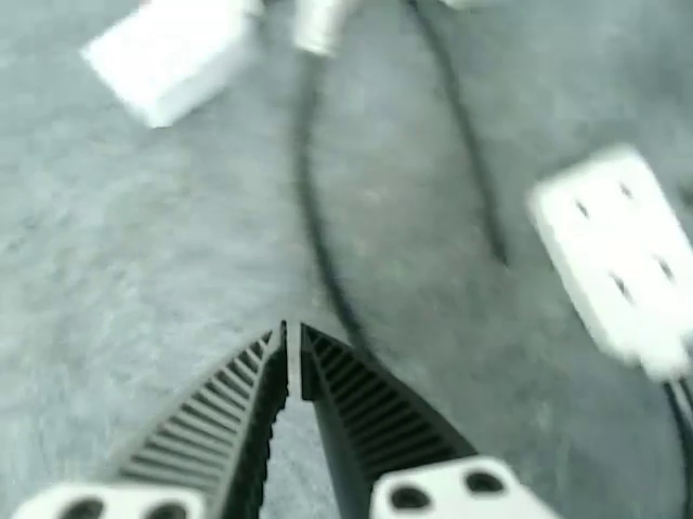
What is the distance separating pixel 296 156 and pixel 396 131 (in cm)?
3.7

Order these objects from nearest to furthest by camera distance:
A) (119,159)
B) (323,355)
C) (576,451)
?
(323,355) → (576,451) → (119,159)

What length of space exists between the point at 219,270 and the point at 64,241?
0.223 feet

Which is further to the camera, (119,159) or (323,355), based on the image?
(119,159)

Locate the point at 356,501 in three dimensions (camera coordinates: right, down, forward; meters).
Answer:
(0.002, 0.040, 0.080)

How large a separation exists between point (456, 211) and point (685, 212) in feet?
0.217

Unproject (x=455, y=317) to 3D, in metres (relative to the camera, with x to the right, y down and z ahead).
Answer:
(0.035, 0.019, 0.155)

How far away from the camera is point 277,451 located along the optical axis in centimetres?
16.1

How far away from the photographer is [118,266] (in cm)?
18.5

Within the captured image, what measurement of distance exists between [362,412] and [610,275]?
0.087 metres

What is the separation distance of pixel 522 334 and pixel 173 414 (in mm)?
104

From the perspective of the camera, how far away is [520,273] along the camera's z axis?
0.502 ft

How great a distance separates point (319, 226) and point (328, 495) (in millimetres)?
87

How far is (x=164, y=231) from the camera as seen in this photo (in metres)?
0.183

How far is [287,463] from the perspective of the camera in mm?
160

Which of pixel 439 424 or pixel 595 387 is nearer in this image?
pixel 439 424

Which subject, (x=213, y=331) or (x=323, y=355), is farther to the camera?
(x=213, y=331)

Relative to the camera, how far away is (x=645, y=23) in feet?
0.502

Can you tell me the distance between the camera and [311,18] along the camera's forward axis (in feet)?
0.565

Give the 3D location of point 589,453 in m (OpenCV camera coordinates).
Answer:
(0.071, 0.057, 0.142)

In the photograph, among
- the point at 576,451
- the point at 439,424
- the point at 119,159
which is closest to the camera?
the point at 439,424

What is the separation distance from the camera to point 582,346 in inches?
5.76

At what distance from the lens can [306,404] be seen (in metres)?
0.161
